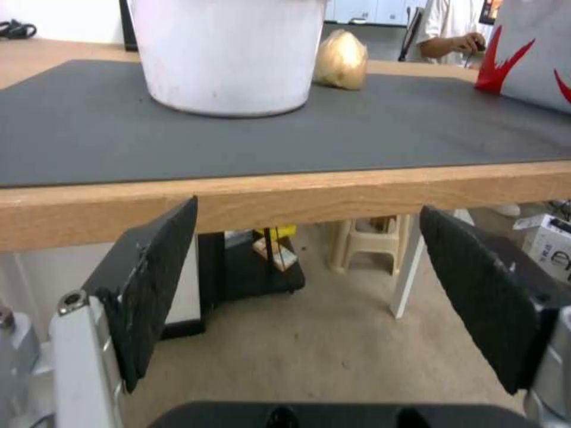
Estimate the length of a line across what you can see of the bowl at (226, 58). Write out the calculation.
True size ≈ 18.8 cm
Edge pixels: (140, 58), (316, 58)
Size in pixels = 316 - 140 = 176 px
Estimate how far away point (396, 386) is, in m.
1.015
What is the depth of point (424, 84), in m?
0.573
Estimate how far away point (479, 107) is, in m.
0.448
